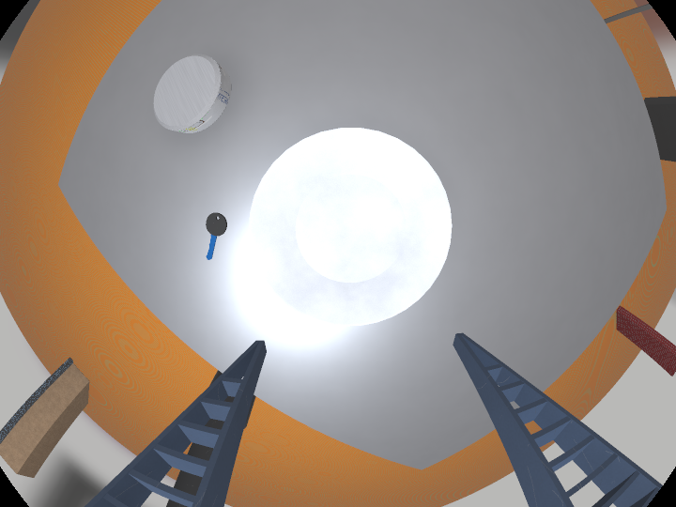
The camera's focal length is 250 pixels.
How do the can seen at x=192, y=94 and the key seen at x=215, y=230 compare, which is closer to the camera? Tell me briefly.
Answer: The can.
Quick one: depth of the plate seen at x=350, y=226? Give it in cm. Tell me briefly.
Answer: Roughly 24.9cm from the viewpoint.
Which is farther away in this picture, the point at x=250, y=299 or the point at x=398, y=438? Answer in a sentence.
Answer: The point at x=398, y=438 is farther.
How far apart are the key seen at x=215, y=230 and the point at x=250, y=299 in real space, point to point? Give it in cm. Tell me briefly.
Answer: Just about 9.1cm.
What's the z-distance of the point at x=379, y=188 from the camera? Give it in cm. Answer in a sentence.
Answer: Its depth is about 23.7cm.
